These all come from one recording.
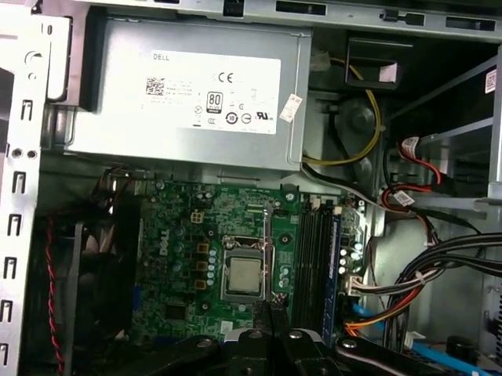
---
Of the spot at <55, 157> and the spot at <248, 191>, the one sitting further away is the spot at <248, 191>.
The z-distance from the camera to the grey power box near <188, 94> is 0.17 m.
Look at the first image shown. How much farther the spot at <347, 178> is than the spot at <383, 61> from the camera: 0.15 m.
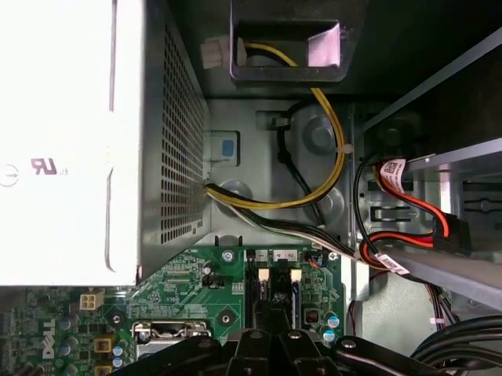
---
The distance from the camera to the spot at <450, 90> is 0.13 m.
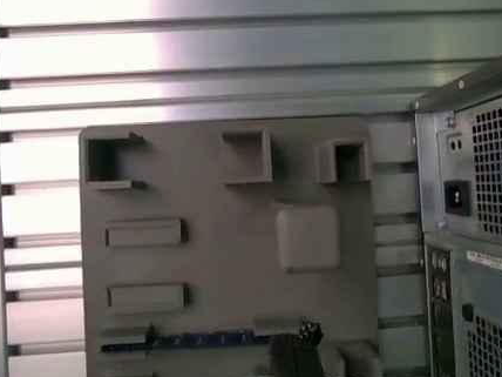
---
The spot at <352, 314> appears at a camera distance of 0.35 m.
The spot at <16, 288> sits 0.35 m from the camera.
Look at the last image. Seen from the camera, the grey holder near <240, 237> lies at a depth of 0.35 m.
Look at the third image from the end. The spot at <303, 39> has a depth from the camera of 0.17 m.
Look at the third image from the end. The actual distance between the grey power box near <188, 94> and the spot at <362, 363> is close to 0.15 m.
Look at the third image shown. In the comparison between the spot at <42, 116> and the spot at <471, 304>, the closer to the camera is the spot at <471, 304>.
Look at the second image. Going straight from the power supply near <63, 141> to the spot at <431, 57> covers 0.16 m.
